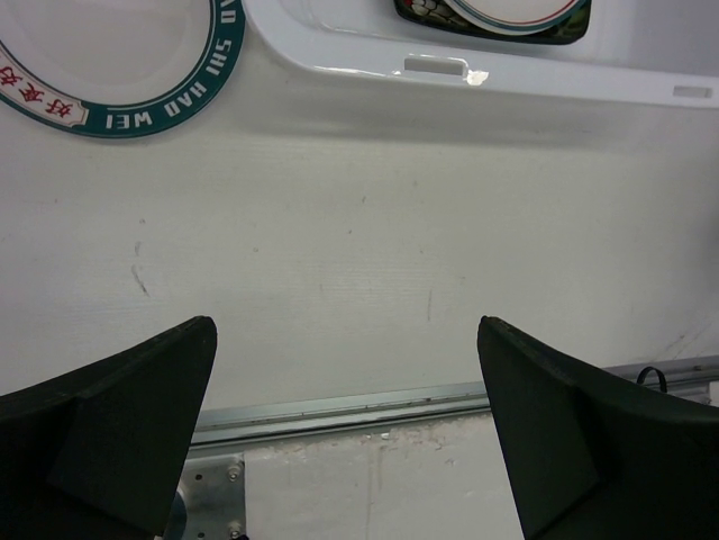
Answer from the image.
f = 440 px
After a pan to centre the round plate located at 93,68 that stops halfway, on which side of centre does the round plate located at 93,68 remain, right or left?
left

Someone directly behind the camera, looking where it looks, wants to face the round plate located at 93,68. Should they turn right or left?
left

